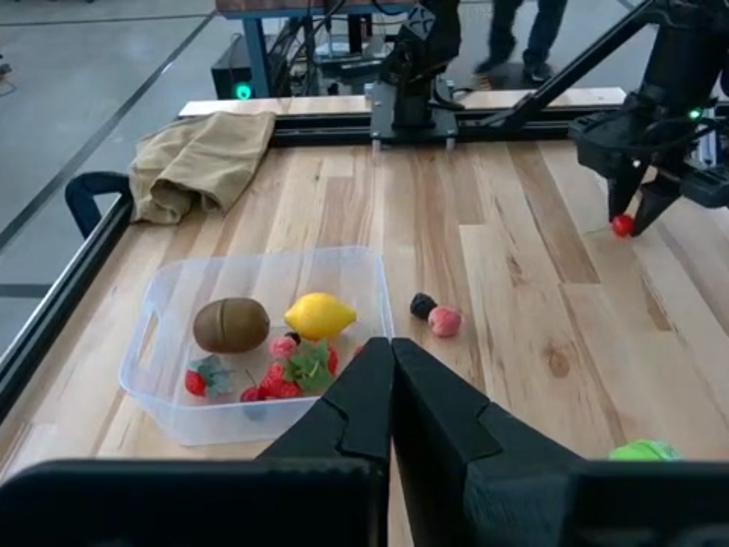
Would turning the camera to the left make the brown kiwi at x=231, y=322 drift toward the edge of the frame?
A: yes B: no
B

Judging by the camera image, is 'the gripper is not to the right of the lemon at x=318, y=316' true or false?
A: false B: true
A

